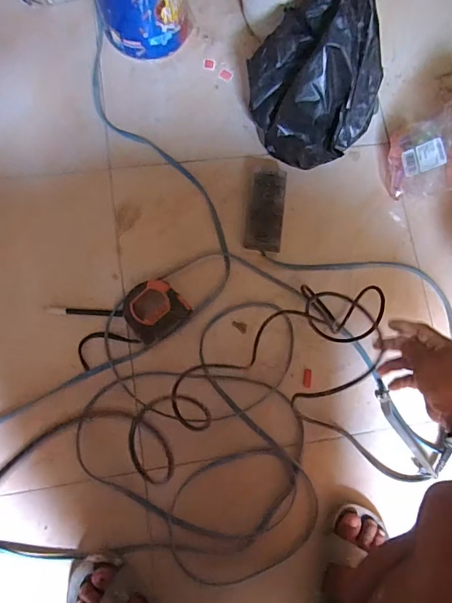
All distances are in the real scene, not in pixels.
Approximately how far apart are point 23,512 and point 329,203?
664 millimetres

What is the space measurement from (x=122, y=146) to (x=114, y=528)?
598mm

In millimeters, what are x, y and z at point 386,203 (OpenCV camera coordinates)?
(276, -167, 708)

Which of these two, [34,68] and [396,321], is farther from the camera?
[34,68]

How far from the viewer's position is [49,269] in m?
0.658

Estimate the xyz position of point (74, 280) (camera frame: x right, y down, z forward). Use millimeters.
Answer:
(-232, -30, 659)

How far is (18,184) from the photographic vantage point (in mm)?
683

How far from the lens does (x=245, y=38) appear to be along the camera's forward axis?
2.562ft

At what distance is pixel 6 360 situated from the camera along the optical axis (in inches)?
25.27

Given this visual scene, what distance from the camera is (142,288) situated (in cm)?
62.2

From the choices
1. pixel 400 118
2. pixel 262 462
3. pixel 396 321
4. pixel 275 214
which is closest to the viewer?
pixel 396 321

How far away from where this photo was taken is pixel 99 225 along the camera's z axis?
0.681 m

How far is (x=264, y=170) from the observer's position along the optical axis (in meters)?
0.679

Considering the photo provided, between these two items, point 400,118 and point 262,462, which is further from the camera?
point 400,118

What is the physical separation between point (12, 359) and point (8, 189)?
264mm

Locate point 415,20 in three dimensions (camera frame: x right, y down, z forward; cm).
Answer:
(36.4, -53.2, 81.7)

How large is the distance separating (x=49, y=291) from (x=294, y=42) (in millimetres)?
509

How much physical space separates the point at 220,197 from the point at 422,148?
1.079ft

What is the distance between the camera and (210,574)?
1.829ft

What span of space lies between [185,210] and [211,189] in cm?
5.6

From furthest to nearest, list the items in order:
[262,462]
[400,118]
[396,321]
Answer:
[400,118] > [262,462] > [396,321]

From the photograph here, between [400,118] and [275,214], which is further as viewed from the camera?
[400,118]

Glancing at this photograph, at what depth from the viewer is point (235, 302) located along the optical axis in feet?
2.170
